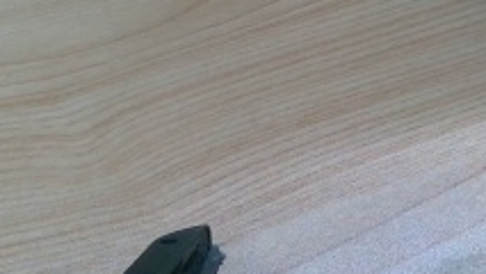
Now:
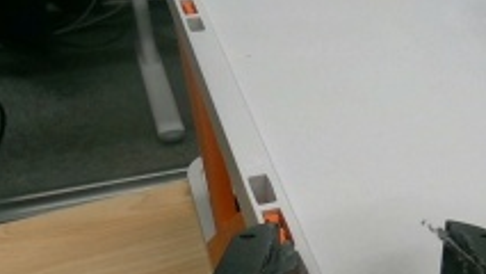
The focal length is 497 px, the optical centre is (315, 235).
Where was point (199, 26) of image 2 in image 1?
out of view
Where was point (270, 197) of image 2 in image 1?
moved
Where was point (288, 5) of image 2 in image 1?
out of view
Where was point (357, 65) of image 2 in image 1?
out of view
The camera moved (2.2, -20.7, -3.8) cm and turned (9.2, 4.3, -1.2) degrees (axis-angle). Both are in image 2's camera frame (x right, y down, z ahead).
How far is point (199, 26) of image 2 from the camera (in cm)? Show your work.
In image 1: out of view, so can't triangulate
Estimated depth: about 18.0 cm
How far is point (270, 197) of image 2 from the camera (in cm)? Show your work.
In image 1: it moved, so can't triangulate
Estimated depth: about 11.7 cm
